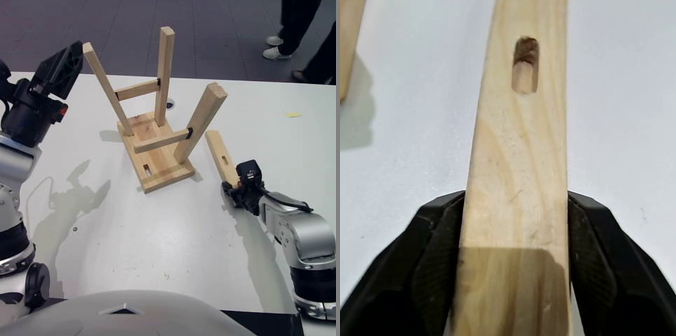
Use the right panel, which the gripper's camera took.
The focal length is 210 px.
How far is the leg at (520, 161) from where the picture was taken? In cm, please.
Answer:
8.6 cm
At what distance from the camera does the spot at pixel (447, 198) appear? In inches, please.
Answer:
3.2 in
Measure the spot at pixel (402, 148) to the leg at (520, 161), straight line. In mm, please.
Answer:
68 mm
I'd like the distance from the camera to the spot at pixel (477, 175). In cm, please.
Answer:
8.3 cm
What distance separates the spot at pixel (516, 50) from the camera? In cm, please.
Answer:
10.8 cm
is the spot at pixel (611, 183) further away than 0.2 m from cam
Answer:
nope
